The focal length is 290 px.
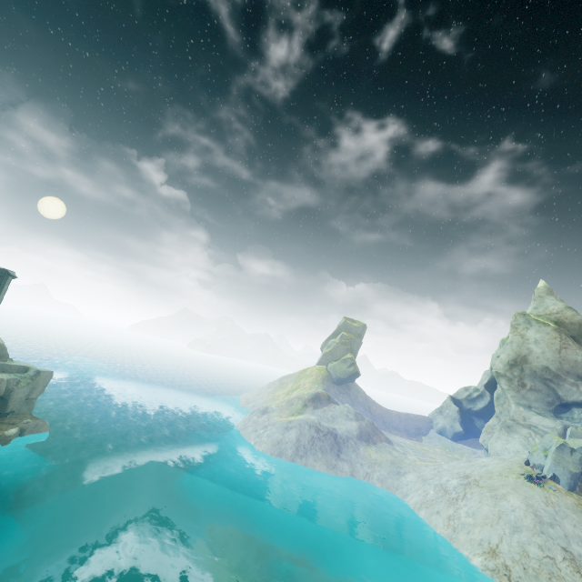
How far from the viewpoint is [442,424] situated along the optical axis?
56.4m

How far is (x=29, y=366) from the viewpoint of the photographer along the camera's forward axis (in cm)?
3300

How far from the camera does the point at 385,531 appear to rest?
98.8 ft

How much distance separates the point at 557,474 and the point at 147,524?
137 ft

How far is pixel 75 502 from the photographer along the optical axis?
101ft

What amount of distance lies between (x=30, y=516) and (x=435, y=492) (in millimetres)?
39989

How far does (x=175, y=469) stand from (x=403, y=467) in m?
30.1

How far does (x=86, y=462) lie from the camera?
37406 mm

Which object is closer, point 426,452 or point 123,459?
point 123,459

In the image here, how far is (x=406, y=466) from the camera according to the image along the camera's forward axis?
37.4 meters

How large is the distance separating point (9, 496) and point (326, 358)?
56363 millimetres

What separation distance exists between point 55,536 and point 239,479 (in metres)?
17.4

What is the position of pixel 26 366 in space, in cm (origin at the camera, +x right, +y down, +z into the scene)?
(-2973, 855, 3275)

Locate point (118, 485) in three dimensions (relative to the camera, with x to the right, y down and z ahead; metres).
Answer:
(-21.36, 24.06, 36.06)

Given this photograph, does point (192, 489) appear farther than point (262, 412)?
No

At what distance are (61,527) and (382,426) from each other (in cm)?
5191

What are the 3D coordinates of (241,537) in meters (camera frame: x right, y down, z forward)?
(-4.79, 23.86, 28.12)

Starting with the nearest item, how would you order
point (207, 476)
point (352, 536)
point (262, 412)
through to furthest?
point (352, 536), point (207, 476), point (262, 412)

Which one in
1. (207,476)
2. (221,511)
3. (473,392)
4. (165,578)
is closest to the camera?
(165,578)

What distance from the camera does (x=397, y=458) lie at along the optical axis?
39562 millimetres

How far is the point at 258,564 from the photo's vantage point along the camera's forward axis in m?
25.0

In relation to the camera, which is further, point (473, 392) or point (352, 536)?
point (473, 392)

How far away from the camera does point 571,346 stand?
3988cm
